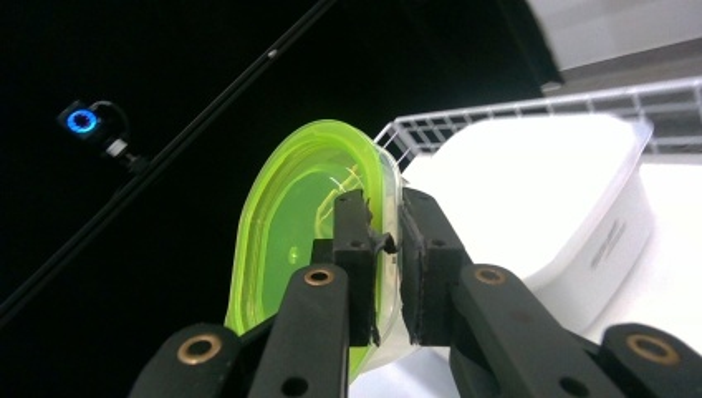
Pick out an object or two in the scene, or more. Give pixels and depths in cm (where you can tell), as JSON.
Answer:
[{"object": "container", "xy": [538, 199], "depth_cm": 17.4}, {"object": "lid", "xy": [307, 249]}]

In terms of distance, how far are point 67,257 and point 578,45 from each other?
205.8cm

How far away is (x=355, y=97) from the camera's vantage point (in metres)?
1.268

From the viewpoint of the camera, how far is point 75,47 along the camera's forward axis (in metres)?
0.905

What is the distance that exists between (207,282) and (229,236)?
15.9 cm

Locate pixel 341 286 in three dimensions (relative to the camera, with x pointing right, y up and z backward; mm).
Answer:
(-2, -18, -73)

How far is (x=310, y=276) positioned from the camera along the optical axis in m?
0.076

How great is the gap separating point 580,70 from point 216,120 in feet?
5.325

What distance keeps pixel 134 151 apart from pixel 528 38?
66.49 inches

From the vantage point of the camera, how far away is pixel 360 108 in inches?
50.52

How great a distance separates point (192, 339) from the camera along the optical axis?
0.061 m

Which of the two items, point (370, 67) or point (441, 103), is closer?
point (370, 67)

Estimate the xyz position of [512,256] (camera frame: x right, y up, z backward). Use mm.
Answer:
(73, -26, -161)

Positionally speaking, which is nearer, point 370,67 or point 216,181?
point 216,181

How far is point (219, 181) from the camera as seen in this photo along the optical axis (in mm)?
1106

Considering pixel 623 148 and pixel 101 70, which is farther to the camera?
pixel 101 70

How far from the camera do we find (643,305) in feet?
0.560

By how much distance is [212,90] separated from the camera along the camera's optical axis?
1.070 m
